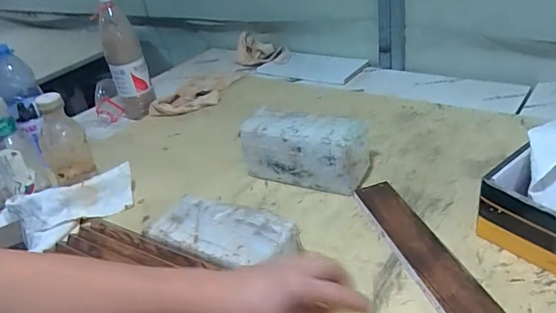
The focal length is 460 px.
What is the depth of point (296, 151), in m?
0.745
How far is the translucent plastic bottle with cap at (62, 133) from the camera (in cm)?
76.3
